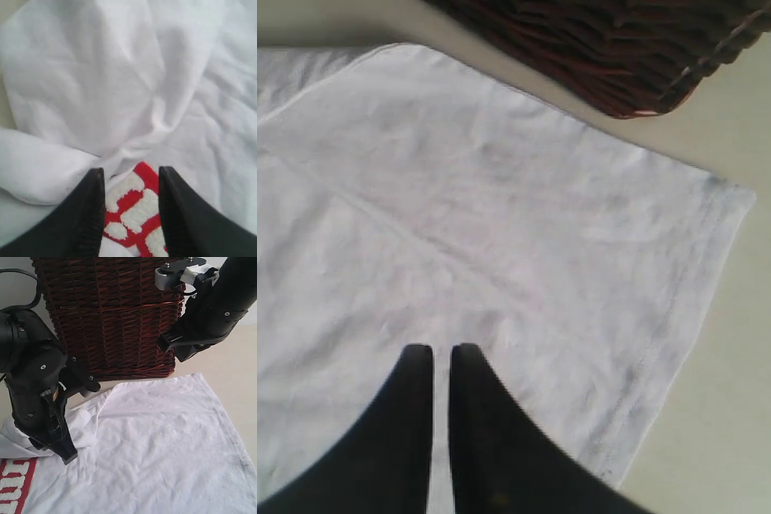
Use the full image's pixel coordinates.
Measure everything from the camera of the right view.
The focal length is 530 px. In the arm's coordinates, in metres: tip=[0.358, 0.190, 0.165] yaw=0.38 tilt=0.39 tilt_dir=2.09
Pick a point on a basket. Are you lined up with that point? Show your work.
Basket: pixel (614, 42)
Where the gripper would land: (454, 303)
Offset right in the image ≈ 0.072 m
Offset up in the image ≈ 0.127 m
Image right, in the arm's axes = (cos(yaw), sin(yaw)) = (cos(0.38), sin(0.38)) = (0.929, 0.371)
Image up, in the arm's axes = (-sin(yaw), cos(yaw)) = (-0.371, 0.929)
Move = offset right * image right + offset up * image up = 0.072 * (0.929, 0.371) + 0.127 * (-0.371, 0.929) = (0.020, 0.145) m
Target = tip + move = (0.358, 0.190) + (0.020, 0.145) = (0.378, 0.335) m
Distance to move = sqrt(0.020^2 + 0.145^2) = 0.146 m
Lined up (within 0.02 m)? 0.146 >= 0.02, so no
